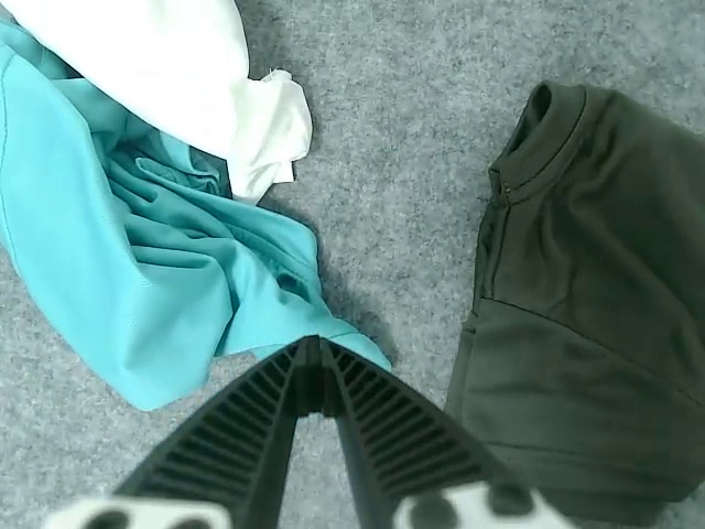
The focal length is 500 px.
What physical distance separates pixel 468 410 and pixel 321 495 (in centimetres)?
9.2

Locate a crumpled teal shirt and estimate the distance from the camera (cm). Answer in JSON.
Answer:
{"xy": [132, 265], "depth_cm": 20.4}

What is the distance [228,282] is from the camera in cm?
24.2

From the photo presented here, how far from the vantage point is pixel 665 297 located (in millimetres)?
256

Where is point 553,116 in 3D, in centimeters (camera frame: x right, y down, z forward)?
(9.8, -7.2, 24.2)

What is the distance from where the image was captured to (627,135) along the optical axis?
250 mm

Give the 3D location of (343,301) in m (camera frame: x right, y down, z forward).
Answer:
(-0.004, 0.019, 0.271)

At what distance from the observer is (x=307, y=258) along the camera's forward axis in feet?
0.86

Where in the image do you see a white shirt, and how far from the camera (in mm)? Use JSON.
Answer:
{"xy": [187, 77], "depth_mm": 233}

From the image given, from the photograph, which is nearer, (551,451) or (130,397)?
(130,397)

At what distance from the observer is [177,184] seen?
244 mm

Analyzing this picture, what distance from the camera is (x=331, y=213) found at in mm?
273

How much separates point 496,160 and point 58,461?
0.29 meters

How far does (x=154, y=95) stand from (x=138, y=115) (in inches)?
0.50

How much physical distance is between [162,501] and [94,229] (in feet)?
0.55

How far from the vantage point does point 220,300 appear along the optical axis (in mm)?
234

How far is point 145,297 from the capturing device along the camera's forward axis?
0.21 meters

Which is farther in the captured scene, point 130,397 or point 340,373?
point 130,397

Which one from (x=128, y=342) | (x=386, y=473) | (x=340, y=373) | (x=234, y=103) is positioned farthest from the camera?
(x=234, y=103)
